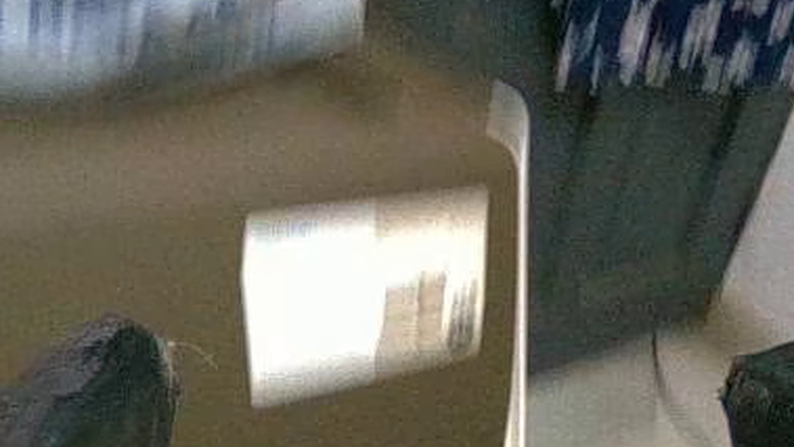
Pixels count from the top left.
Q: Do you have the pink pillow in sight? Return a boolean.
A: False
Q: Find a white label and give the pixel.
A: (355, 290)
